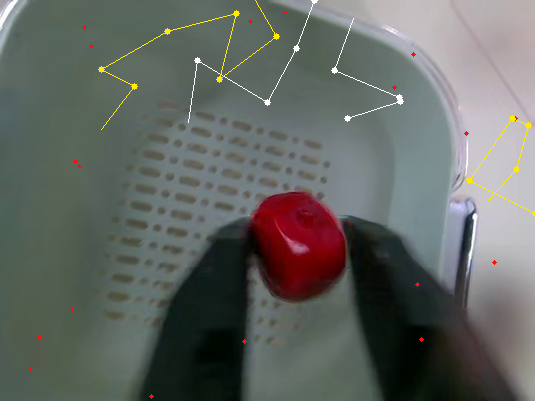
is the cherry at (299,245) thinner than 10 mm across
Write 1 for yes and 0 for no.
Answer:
0
